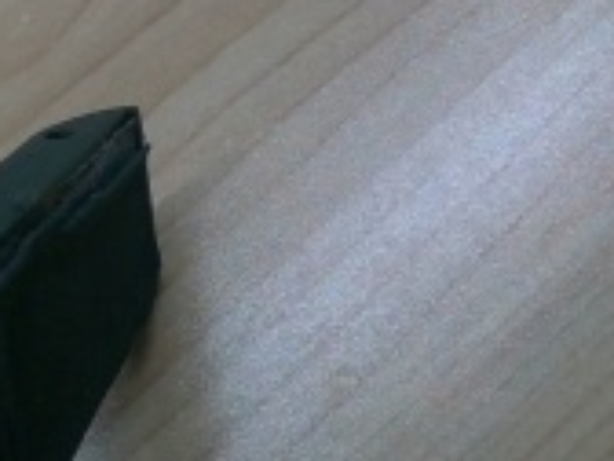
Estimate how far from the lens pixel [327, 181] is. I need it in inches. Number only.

4.3

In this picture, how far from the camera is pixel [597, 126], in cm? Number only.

10.8

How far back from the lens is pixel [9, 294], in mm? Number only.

70

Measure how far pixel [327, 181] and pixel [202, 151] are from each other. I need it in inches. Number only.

0.7

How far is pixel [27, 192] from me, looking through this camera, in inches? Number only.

3.0

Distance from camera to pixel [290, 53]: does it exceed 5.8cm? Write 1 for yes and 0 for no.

1

